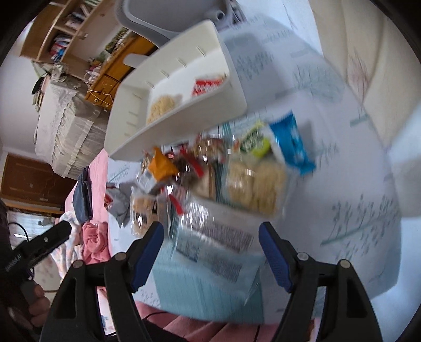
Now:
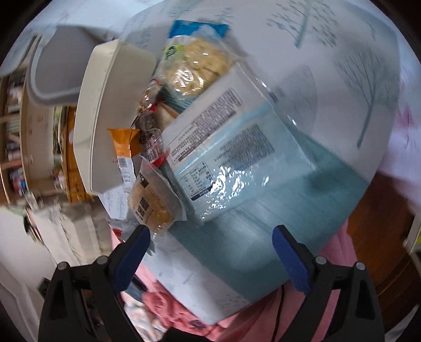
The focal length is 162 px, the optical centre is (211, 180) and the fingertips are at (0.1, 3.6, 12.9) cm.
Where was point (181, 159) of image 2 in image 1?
[189, 228]
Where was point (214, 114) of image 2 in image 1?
[230, 236]
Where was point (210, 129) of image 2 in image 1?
[219, 239]
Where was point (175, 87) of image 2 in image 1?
[228, 179]
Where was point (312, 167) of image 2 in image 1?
[246, 299]
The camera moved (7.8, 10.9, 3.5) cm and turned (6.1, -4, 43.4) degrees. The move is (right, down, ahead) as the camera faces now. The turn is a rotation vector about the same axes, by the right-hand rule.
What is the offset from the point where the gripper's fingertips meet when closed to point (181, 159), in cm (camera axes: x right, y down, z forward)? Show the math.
Same point in image 1: (189, 228)
Lens distortion: small
Corrected for the turn = (189, 228) rotated by (-6.1, 4, -43.4) degrees = (246, 244)
Shift in y = 244 − 159 = 85 px
Pixels from centre = 244 − 180 = 64 px
Depth = (focal length × move down − pixels from centre × move ahead) / shift = (162 × 10.9 − 64 × 3.5) / 85 = (1765.8 − 224) / 85 = 1541.8 / 85 = 18.1 cm
Right of the camera = (x − centre x) × depth / focal length = (181 − 211) × 18.1 / 162 = -3.4 cm
Down from the camera = (y − centre y) × depth / focal length = (159 − 180) × 18.1 / 162 = -2.3 cm
Offset = (right, down, depth) − fingertips = (-3.4, -2.3, 18.1) − (0.1, 3.6, 12.9) = (-3.5, -5.9, 5.2) cm
Between the fingers? no
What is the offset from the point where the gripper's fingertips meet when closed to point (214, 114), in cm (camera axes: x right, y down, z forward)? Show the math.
Same point in image 1: (230, 236)
Lens distortion: small
Corrected for the turn = (230, 236) rotated by (-6.1, 4, -43.4) degrees = (283, 221)
Shift in y = 221 − 114 = 107 px
Pixels from centre = 221 − 180 = 41 px
Depth = (focal length × move down − pixels from centre × move ahead) / shift = (162 × 10.9 − 41 × 3.5) / 107 = (1765.8 − 143.5) / 107 = 1622.3 / 107 = 15.2 cm
Right of the camera ≈ 0.3 cm
Down from the camera ≈ -6.7 cm
Offset = (right, down, depth) − fingertips = (0.3, -6.7, 15.2) − (0.1, 3.6, 12.9) = (0.2, -10.3, 2.3) cm
Between the fingers? no
